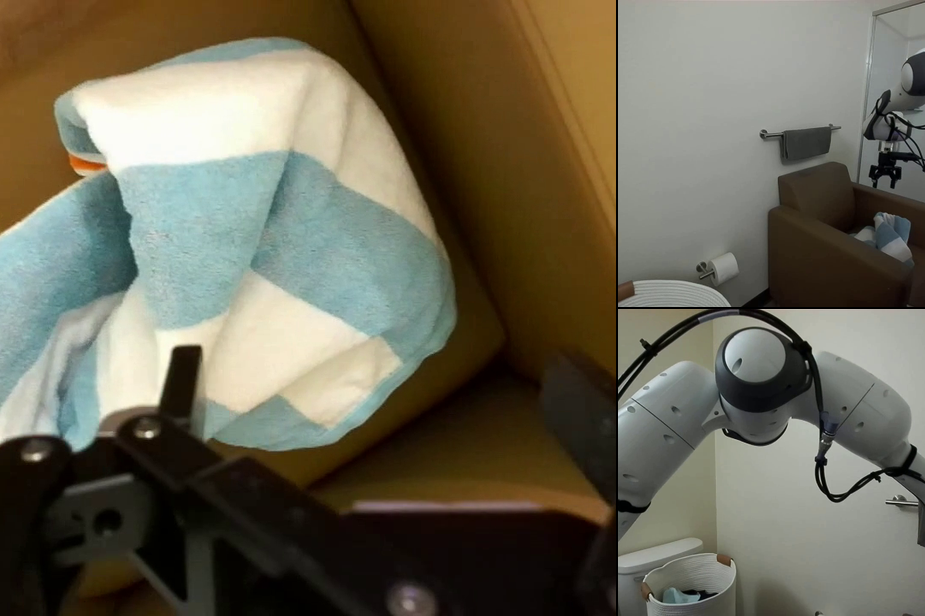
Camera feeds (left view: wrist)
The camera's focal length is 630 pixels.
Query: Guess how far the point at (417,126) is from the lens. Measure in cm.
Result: 56.5
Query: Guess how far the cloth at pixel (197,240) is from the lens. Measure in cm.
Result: 36.9
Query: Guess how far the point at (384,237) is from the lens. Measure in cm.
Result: 50.0
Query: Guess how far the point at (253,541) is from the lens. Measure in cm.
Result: 8.2
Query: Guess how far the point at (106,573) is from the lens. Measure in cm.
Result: 67.0
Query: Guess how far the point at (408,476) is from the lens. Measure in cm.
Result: 63.5
